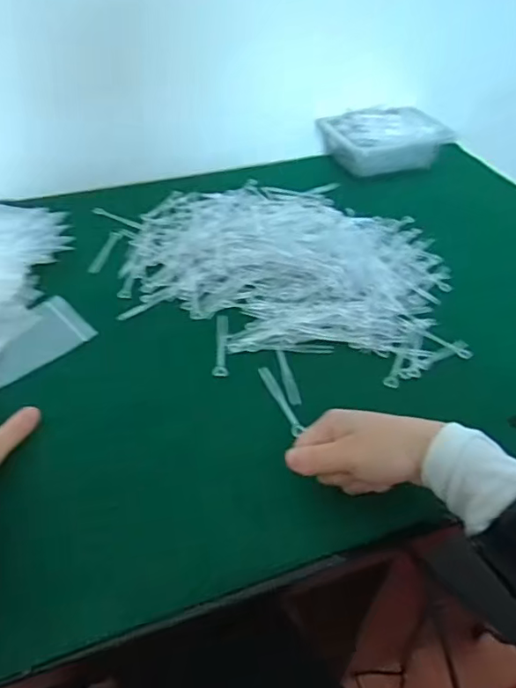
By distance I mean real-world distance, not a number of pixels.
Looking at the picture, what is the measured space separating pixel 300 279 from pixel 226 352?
0.134m

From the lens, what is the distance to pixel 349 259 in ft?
2.059

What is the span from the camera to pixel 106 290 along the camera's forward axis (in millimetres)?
608

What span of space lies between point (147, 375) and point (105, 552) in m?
0.166

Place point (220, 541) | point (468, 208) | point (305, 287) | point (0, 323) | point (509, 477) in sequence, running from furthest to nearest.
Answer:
point (468, 208) → point (305, 287) → point (0, 323) → point (220, 541) → point (509, 477)

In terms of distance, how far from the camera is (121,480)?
0.511m

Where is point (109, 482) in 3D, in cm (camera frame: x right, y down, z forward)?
(-13.7, 12.8, 50.7)

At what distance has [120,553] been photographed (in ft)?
1.611

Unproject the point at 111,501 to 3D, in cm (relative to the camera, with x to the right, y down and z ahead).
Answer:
(-13.4, 14.5, 50.3)

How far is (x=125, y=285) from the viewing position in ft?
2.021

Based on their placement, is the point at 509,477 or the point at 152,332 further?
the point at 152,332

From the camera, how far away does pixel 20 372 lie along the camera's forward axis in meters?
0.516

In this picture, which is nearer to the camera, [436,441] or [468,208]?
[436,441]

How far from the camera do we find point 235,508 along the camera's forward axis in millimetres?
510

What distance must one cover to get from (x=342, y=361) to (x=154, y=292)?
0.726 ft

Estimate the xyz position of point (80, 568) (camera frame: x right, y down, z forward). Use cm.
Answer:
(-15.4, 19.5, 47.7)

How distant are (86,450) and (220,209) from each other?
0.348 meters

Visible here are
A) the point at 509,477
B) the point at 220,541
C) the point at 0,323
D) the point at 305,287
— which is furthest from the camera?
the point at 305,287

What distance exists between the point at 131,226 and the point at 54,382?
0.863 feet

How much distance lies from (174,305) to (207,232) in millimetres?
126

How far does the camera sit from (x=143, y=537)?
501 mm

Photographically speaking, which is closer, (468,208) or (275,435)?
(275,435)

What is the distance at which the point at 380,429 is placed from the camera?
1.264 ft
